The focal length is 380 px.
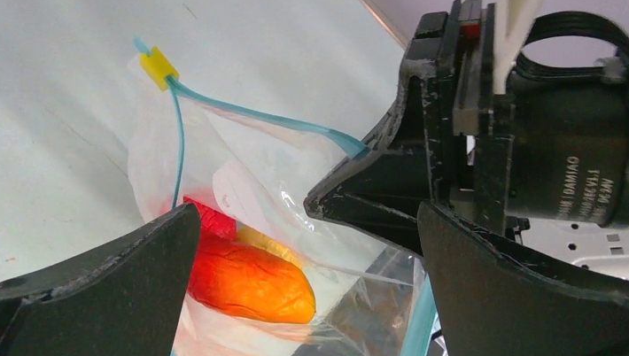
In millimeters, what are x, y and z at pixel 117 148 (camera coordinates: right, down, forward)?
(-206, -31, 394)

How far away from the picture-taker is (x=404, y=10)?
2.078 feet

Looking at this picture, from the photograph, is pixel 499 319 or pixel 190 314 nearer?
pixel 499 319

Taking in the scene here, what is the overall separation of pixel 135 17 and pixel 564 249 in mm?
513

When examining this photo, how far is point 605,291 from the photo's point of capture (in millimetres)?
63

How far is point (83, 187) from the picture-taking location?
0.372 m

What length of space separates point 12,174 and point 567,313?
1.432 feet

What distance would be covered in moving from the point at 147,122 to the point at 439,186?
355 millimetres

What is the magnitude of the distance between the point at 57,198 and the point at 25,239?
1.71 inches

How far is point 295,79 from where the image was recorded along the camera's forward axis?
50.0cm

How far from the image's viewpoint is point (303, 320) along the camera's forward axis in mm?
296

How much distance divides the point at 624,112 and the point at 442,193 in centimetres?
6.7

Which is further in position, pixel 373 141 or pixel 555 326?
pixel 373 141

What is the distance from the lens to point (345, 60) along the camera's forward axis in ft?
1.770

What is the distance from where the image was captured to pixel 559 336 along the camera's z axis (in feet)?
0.219

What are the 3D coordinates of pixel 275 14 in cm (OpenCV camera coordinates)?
(-5.4, -22.7, 52.1)

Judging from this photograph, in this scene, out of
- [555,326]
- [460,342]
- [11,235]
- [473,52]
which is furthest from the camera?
[11,235]

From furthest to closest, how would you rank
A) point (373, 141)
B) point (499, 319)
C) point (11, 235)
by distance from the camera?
point (11, 235)
point (373, 141)
point (499, 319)

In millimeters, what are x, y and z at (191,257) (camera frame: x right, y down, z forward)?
(-45, 29, 141)

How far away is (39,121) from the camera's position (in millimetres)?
375

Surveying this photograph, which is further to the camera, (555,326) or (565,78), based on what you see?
(565,78)

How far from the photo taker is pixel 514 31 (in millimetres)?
123

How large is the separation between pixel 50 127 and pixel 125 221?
4.84 inches
